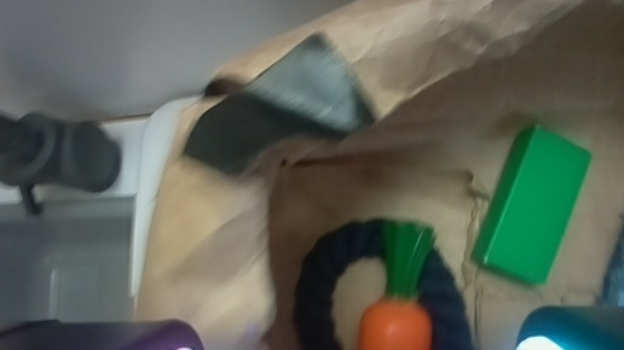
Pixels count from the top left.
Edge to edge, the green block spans 3.1cm.
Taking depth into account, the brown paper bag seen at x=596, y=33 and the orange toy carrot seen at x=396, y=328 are 13.4cm apart.
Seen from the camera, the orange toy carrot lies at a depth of 15.0cm.
